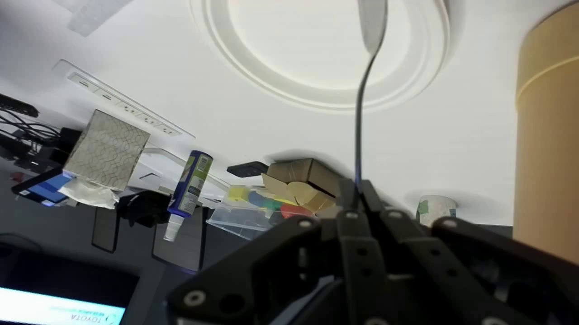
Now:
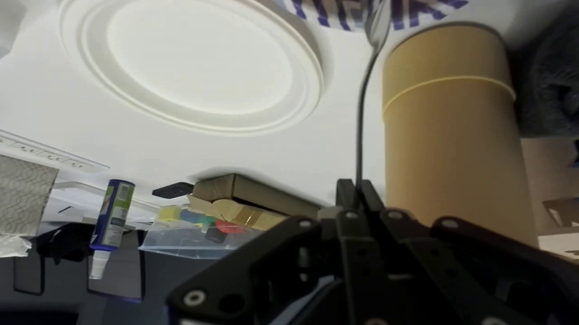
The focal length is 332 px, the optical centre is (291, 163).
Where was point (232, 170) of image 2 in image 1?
[310, 155]
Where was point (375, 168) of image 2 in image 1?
[470, 170]
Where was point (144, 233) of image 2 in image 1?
[210, 210]
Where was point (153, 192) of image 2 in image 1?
[227, 169]
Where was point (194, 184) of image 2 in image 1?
[269, 165]
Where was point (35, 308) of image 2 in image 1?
[106, 264]
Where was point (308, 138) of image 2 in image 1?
[403, 125]
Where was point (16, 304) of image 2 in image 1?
[91, 257]
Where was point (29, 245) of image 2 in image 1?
[117, 199]
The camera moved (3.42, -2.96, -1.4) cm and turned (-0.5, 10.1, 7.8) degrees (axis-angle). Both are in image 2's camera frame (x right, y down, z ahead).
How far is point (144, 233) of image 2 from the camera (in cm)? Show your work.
Same point in image 1: (210, 210)
Lens distortion: small
Corrected for the turn = (210, 210) rotated by (0.5, -10.1, -7.8) degrees = (152, 225)
Disparity in x = 152 - 144 = 8 px, too small to triangulate
Estimated depth ≈ 134.2 cm
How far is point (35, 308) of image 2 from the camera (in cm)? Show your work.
Same point in image 1: (106, 264)
Lens distortion: small
Corrected for the turn = (106, 264) rotated by (0.5, -10.1, -7.8) degrees = (39, 304)
Disparity in x = 39 - 35 = 4 px, too small to triangulate
Estimated depth ≈ 233.2 cm
